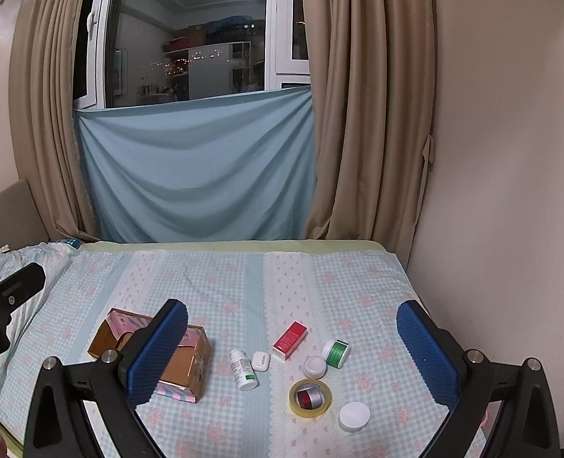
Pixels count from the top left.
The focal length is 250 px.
I wonder if point (268, 293) is further away from the camera than point (295, 222).
nope
Estimate how far point (288, 92) lies from point (299, 82) in the physical scene. I need it in cm. Roughly is fine. Tell me briefly.
Best guess: 7 centimeters.
At which pixel can you see the tape roll, and how far away, in cm? (Use "null" if it's out of view.)
(310, 397), 45 centimeters
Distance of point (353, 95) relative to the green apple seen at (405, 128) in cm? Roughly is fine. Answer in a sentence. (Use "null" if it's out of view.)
null
